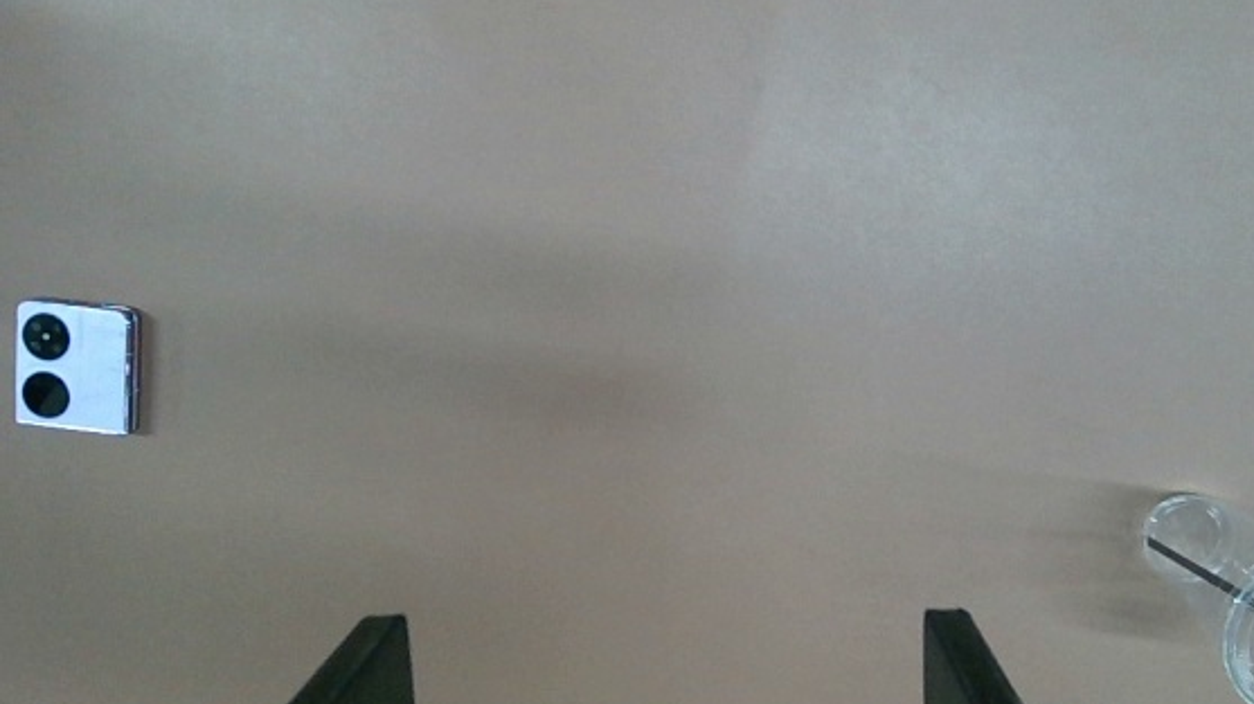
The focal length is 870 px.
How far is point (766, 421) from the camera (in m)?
0.581
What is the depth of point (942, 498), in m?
0.584
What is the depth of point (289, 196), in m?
0.572
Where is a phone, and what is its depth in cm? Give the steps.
Pixel: (79, 365)
Endpoints: (78, 304), (78, 430)
Span in the image = 430 − 304 = 126 px
Physical span ≈ 8.6 cm
Distance from the camera = focal length × physical span ÷ span in the image = 870 × 8.6 ÷ 126 = 59.4 cm
